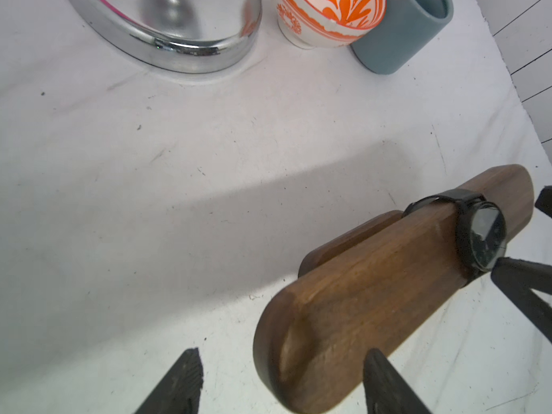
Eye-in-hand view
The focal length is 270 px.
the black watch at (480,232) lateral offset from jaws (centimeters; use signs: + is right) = 12.0
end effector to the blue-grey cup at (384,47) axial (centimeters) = 24.9
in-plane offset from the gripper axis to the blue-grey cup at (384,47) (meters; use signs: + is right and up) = (0.109, 0.102)
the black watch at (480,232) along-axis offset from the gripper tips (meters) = 0.074
